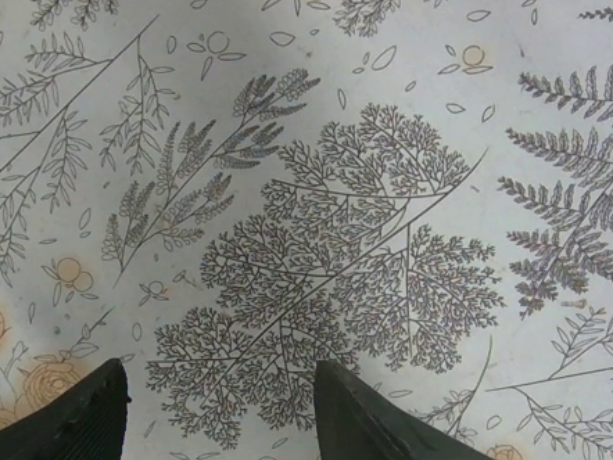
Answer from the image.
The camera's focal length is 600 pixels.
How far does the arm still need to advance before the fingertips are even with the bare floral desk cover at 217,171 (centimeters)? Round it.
11
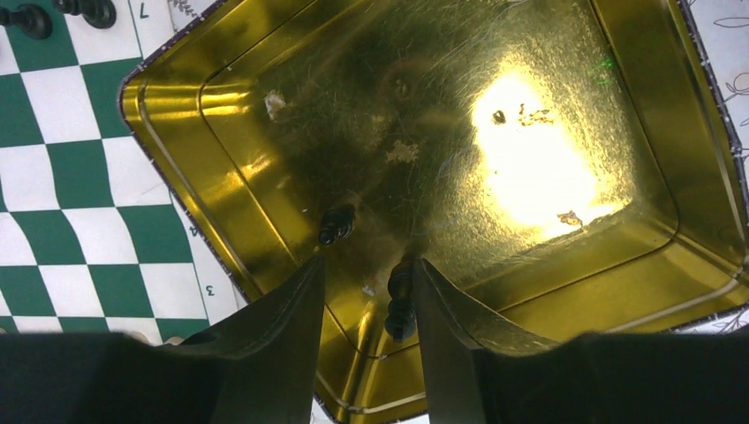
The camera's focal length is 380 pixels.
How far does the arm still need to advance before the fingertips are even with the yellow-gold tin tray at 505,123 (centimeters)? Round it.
5
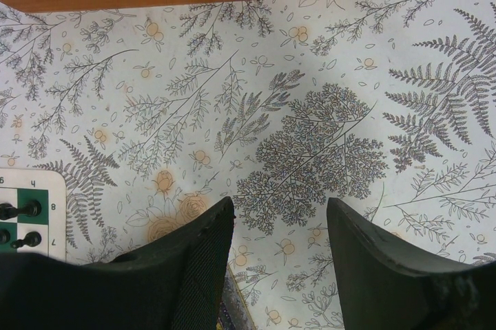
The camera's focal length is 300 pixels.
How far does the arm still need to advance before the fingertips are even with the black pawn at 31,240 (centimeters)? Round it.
6
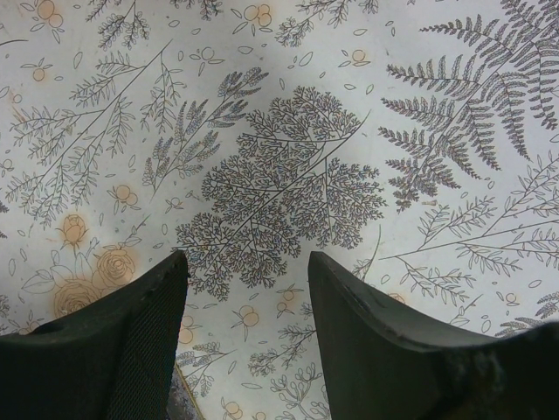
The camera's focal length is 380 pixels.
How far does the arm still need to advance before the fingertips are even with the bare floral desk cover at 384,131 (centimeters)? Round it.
11
